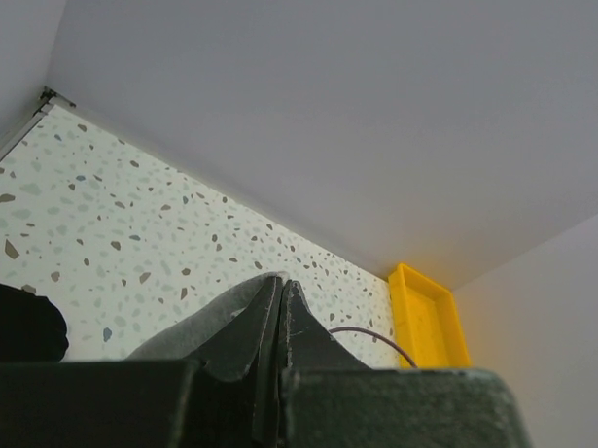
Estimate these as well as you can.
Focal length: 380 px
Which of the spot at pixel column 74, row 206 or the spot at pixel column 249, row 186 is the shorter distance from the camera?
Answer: spot at pixel column 74, row 206
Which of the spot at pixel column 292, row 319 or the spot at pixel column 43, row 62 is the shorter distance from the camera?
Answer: spot at pixel column 292, row 319
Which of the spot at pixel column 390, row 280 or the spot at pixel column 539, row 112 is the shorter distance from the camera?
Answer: spot at pixel column 539, row 112
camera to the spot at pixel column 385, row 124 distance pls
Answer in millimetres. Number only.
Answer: 783
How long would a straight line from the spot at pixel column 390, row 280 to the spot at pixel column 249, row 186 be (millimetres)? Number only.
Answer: 505
